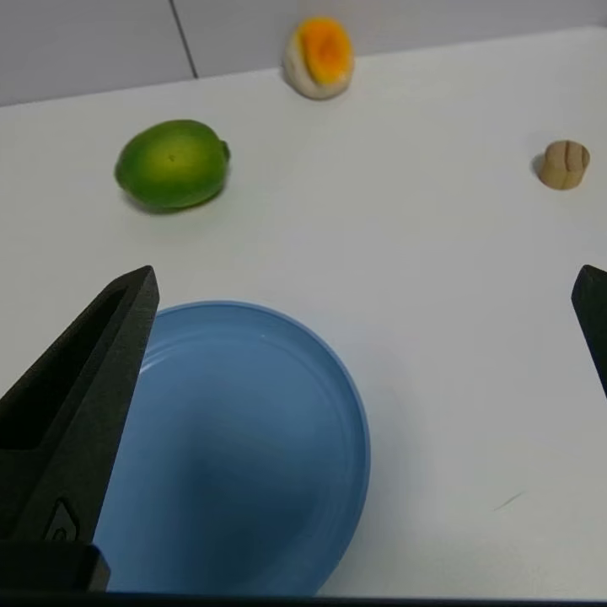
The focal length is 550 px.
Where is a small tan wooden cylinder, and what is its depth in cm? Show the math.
Pixel: (565, 163)
Edges: (555, 189), (573, 140)
Apparent size = sqrt((573 - 555)^2 + (189 - 140)^2) = 52 px
Real size ≈ 3.7 cm
Distance = focal length * real size / apparent size = 550 * 3.7 / 52 = 39.1 cm
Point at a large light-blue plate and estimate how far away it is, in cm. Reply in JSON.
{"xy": [234, 496], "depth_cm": 30.9}
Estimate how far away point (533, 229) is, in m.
0.392
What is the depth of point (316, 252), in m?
0.400
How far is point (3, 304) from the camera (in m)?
0.406
